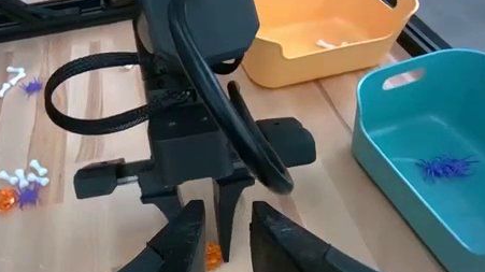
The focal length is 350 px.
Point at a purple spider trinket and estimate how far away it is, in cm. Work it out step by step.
Pixel: (445, 167)
Endpoints: (422, 171), (478, 162)
Size in the image = sqrt((478 - 422)^2 + (171 - 162)^2) = 57 px
Physical size: about 5.6 cm
Depth = focal length * physical size / size in the image = 350 * 5.6 / 57 = 34.4 cm
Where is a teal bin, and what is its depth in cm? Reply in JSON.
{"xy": [467, 113], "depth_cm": 34.9}
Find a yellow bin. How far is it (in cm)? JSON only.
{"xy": [343, 9], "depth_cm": 49.2}
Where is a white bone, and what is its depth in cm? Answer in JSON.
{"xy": [42, 170], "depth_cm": 37.1}
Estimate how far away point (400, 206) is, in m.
0.301
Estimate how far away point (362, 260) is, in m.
0.289
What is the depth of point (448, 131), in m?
0.360
